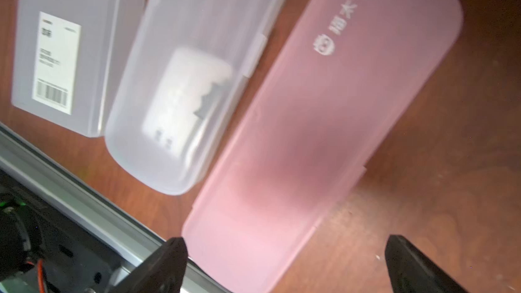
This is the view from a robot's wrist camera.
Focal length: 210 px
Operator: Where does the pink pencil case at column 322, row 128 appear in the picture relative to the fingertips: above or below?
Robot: In the picture, the pink pencil case at column 322, row 128 is above the fingertips.
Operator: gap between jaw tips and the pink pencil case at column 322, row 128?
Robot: Looks like 7.1 cm.
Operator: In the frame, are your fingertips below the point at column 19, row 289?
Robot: No.
